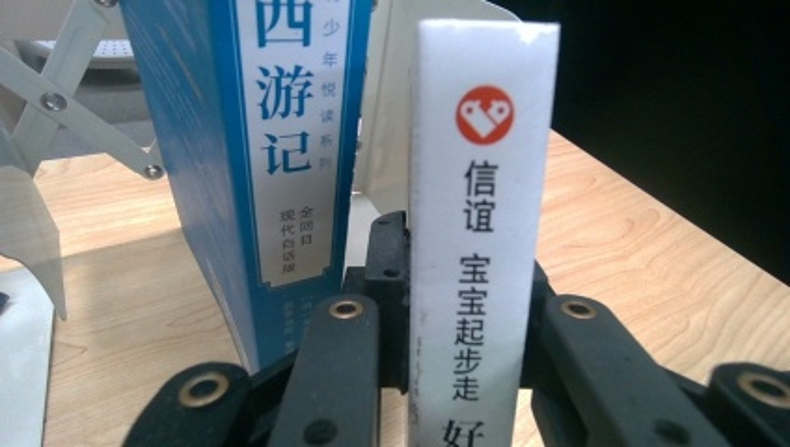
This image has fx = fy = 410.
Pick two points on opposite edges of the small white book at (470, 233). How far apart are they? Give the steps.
True size: about 1.9 cm
Endpoints: (411, 227), (535, 240)
Size in the image = sqrt((535 - 411)^2 + (240 - 227)^2) = 125 px
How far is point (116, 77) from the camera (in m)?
1.625
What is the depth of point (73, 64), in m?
0.193
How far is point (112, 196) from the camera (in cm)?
29.2
